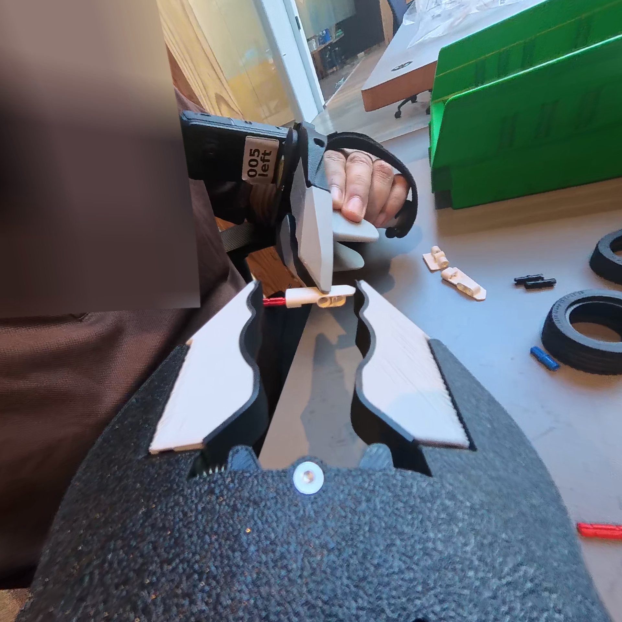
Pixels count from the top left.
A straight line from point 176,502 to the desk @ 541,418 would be 171 mm long.
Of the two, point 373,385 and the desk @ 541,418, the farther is the desk @ 541,418.
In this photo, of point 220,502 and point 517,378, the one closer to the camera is point 220,502.
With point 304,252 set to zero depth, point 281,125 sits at 3838 mm.
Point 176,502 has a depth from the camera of 48 mm.
